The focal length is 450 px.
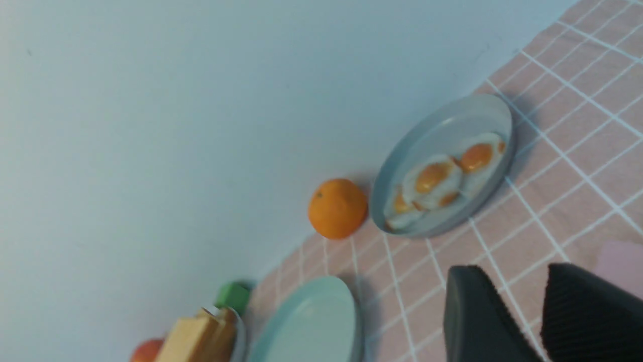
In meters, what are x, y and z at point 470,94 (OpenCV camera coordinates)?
(0.168, -0.114, 0.550)

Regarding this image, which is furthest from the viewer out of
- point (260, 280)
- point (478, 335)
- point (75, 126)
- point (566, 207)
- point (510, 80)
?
point (260, 280)

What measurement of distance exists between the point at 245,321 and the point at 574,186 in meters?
0.48

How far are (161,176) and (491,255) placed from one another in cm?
41.9

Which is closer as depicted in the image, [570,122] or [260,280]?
[570,122]

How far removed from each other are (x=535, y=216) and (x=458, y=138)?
15.9 centimetres

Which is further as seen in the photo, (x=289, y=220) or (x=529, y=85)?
(x=289, y=220)

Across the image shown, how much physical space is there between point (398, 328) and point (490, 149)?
19.4cm

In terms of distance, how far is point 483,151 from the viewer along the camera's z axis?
0.45 metres

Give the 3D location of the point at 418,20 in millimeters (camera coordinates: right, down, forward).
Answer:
(96, -186, 504)

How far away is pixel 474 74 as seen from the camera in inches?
21.28

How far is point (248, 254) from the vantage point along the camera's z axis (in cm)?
67.7

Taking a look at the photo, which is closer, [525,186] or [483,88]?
[525,186]

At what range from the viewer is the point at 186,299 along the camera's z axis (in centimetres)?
71.9

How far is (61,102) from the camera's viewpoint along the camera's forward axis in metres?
0.53

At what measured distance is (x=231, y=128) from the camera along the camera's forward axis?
56.4 cm

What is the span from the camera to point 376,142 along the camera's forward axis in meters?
0.59

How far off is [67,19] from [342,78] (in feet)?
0.98

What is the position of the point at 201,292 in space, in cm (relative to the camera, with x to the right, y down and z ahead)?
(-20.2, 16.1, 71.2)

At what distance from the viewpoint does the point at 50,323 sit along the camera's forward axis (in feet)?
2.40

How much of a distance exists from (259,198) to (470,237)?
0.31 metres

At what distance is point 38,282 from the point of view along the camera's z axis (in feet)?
2.23

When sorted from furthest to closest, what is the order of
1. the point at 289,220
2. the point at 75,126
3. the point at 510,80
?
the point at 289,220 > the point at 75,126 > the point at 510,80
